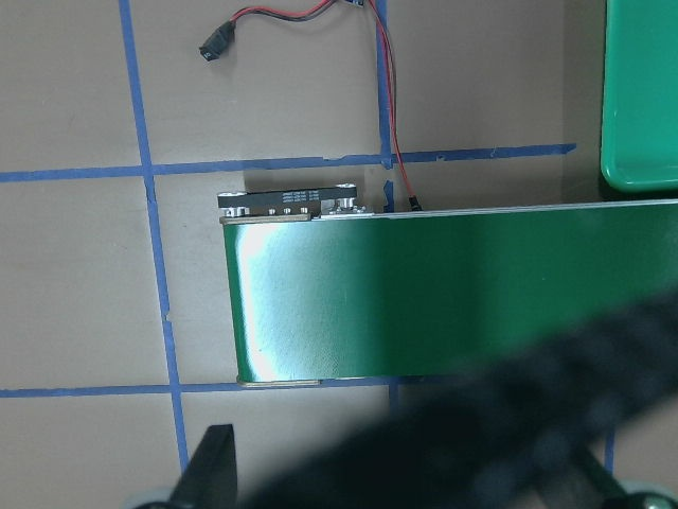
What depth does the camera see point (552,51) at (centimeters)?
46.2
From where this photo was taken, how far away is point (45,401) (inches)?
21.5
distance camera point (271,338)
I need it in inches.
17.8
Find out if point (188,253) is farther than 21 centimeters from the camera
Yes.
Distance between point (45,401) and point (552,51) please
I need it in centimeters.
64.3
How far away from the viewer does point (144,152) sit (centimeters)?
48.8
